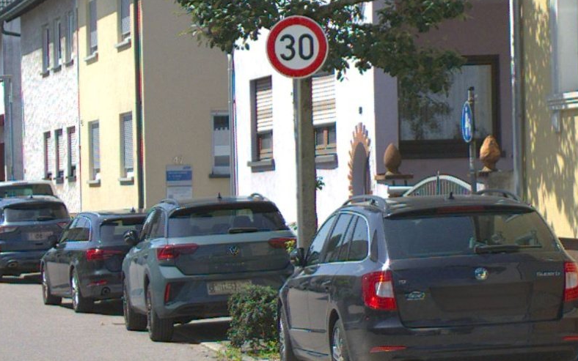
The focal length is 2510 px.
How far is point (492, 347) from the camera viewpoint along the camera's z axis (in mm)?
17310

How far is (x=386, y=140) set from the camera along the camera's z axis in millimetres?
31266

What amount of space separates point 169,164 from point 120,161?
8115 mm

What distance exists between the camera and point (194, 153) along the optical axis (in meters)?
49.0

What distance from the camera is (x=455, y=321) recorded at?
1733 centimetres

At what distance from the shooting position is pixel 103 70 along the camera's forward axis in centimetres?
5813

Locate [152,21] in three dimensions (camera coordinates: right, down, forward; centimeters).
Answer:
(-270, -314, 5002)

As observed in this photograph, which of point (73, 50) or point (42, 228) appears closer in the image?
point (42, 228)

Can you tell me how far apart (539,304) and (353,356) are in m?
1.87

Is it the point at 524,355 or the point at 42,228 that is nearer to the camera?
the point at 524,355

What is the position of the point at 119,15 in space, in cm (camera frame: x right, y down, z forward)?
(-368, -360, 5476)

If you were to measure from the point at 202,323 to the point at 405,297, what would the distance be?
10507 mm

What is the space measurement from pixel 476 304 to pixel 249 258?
9873 mm

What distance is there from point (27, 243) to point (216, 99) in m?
4.63

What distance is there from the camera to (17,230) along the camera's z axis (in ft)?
159

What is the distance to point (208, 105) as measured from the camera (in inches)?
1931

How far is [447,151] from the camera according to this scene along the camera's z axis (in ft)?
107

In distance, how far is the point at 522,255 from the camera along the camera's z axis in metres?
17.4

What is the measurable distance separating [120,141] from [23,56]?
18876mm

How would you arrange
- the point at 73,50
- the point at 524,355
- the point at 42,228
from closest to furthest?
the point at 524,355 → the point at 42,228 → the point at 73,50

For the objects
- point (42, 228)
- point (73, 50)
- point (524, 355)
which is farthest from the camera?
point (73, 50)

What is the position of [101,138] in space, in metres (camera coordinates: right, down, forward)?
(-4.35, -0.99, 58.42)
